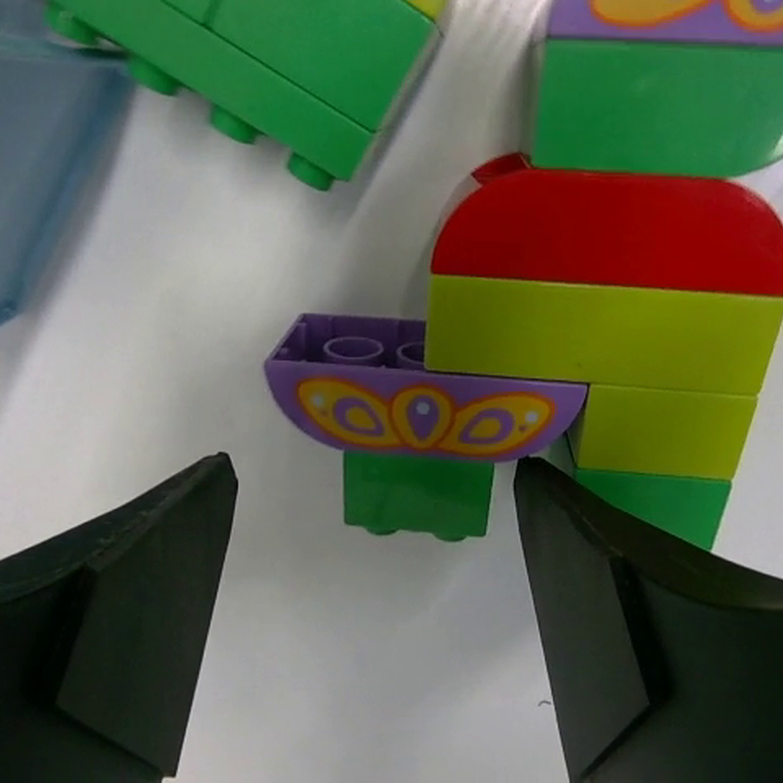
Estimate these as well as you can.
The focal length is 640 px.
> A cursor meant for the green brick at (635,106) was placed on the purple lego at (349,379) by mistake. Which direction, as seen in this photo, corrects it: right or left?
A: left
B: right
B
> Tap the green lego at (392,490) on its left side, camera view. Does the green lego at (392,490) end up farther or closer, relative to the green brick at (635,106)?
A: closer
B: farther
A
